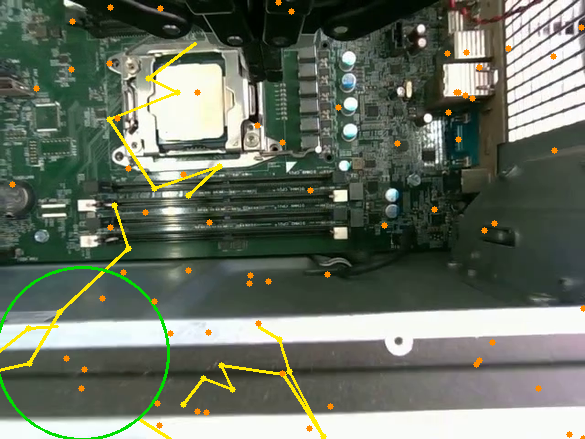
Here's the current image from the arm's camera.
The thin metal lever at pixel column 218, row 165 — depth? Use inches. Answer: Looks like 8.5 in.
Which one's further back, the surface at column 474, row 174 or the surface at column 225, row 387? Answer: The surface at column 474, row 174 is more distant.
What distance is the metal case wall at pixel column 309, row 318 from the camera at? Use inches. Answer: Estimated at 2.7 in.
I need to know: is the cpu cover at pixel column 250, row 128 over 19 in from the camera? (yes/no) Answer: no
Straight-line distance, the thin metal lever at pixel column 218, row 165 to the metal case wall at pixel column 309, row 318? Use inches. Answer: I get 6.4 in.
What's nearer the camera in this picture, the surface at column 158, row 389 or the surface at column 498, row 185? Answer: The surface at column 158, row 389 is in front.
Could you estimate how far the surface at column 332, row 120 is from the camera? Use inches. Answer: About 8.4 in.
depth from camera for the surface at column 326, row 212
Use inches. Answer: Somewhere near 8.3 in.
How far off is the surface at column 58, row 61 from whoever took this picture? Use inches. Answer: About 8.6 in.
